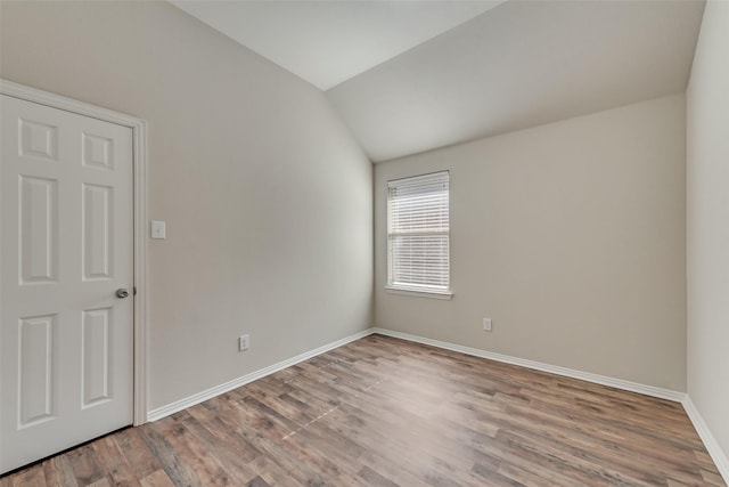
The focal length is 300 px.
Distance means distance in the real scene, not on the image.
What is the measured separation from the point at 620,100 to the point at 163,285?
374 cm

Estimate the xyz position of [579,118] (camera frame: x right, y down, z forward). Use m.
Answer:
(1.87, -1.09, 2.65)

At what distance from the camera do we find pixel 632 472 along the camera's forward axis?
5.11ft

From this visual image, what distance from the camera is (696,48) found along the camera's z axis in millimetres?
1985

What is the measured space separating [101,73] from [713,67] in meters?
3.51

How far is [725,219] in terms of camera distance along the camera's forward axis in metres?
1.50

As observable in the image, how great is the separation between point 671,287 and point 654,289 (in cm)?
10

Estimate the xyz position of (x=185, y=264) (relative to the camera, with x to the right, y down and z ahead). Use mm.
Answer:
(-1315, 150, 2227)

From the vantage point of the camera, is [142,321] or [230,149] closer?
[142,321]

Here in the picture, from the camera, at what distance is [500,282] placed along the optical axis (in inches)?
121

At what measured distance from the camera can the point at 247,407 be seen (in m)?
2.21

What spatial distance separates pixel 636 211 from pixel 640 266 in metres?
0.43

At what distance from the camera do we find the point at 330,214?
3.43 m

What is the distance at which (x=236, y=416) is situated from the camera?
2086 mm

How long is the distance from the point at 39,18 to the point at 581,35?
131 inches

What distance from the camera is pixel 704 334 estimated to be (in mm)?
1822

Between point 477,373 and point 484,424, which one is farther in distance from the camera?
point 477,373

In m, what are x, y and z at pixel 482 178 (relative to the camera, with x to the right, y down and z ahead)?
(1.24, -0.68, 3.18)

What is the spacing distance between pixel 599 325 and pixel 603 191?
1.13 metres

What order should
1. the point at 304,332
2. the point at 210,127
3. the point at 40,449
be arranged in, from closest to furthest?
the point at 40,449 → the point at 210,127 → the point at 304,332

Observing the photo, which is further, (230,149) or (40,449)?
(230,149)

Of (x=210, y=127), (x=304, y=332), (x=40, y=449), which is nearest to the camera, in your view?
(x=40, y=449)

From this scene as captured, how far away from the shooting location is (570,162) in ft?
8.81
